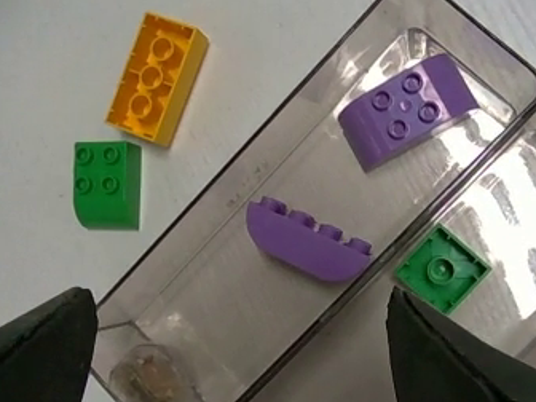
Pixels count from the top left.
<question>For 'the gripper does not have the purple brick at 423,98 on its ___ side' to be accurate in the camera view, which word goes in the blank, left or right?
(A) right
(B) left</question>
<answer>(B)</answer>
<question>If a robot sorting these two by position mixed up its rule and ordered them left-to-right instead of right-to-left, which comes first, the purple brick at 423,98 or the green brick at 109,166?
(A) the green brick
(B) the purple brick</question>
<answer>(A)</answer>
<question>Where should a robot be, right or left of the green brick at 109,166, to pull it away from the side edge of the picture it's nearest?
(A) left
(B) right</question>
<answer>(B)</answer>
